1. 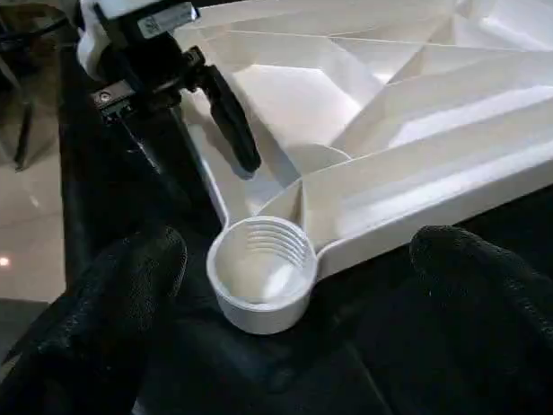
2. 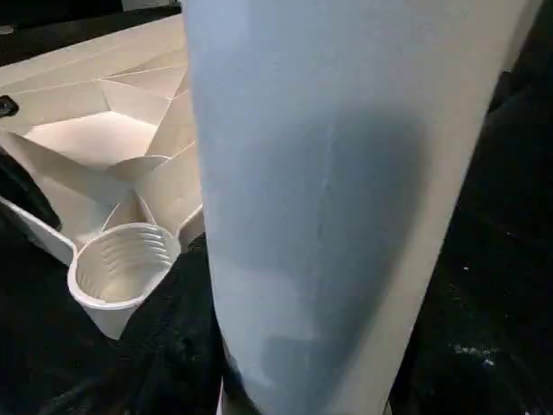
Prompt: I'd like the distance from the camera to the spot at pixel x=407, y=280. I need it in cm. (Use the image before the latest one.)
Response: 20.7

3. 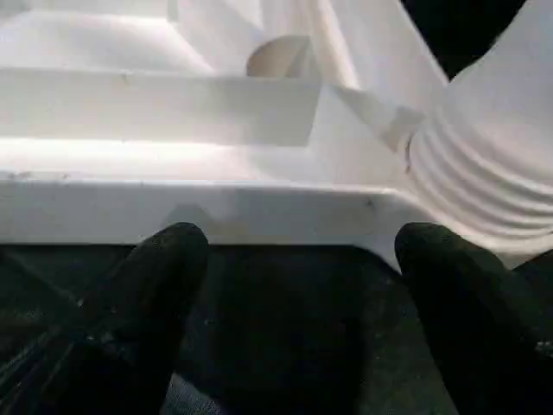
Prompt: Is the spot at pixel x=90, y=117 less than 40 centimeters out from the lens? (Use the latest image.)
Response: Yes.

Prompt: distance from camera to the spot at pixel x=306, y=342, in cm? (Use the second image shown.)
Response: 6.1

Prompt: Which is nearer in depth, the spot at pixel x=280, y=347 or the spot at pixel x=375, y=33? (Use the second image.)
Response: spot at pixel x=375, y=33

